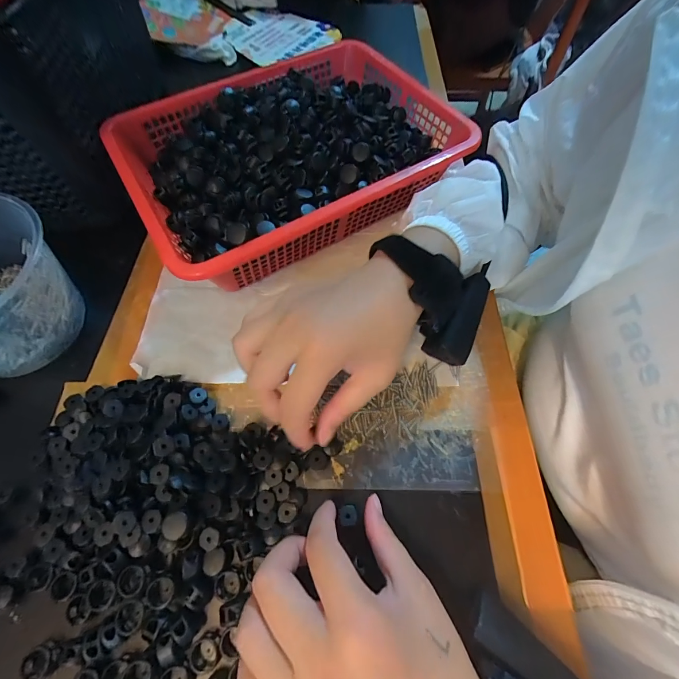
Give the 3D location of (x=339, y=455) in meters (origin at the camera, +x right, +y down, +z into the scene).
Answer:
(0.000, 0.087, 0.260)

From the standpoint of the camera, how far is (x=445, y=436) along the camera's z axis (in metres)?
0.266

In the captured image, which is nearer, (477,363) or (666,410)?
(666,410)

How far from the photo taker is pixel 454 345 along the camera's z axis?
26.5 centimetres

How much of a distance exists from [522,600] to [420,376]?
158 mm

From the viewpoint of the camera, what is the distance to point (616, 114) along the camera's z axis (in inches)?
8.70

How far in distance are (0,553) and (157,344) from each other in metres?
0.173

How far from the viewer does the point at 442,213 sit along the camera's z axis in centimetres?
26.2

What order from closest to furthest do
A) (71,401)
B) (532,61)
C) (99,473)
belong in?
1. (99,473)
2. (71,401)
3. (532,61)

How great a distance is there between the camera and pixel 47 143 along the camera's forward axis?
27.7cm

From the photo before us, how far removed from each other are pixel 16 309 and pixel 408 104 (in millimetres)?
420

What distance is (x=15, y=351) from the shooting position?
27.7 cm

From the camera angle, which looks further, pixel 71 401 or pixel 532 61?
pixel 532 61

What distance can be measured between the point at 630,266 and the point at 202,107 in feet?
1.274

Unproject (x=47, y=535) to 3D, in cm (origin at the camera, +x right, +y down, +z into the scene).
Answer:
(-19.4, 13.0, 23.1)

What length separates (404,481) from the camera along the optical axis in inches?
9.97

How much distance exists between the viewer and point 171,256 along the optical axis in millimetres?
255

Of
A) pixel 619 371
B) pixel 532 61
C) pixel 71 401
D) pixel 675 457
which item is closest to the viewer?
pixel 675 457

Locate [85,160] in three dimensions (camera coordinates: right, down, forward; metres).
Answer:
(-0.227, -0.160, 0.309)

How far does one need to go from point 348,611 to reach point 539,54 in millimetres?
1433

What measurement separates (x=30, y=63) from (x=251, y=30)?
420 mm

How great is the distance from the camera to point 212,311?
0.321 metres

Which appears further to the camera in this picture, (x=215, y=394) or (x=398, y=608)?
(x=215, y=394)
